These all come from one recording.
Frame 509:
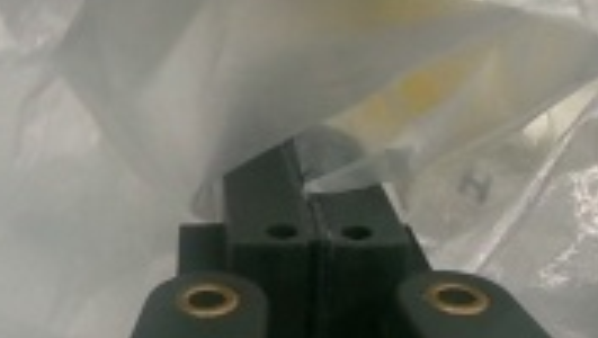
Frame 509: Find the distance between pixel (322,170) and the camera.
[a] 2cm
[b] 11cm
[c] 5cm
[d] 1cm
[b]
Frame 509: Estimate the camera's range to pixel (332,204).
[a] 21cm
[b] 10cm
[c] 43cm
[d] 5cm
[b]
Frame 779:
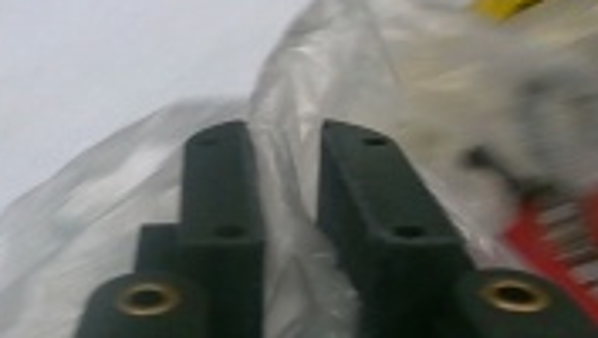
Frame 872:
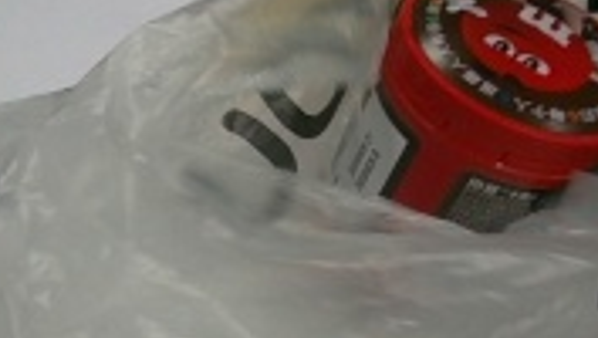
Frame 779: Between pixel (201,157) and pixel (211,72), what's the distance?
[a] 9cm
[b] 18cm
[b]
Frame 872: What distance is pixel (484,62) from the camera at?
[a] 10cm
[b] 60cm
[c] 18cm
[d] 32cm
[c]
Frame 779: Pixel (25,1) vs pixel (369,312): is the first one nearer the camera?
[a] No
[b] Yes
[a]
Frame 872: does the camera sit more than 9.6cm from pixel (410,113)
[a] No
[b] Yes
[b]
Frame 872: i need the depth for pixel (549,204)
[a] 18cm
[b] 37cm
[a]
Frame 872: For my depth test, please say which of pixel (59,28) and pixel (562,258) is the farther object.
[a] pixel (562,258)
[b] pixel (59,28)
[b]
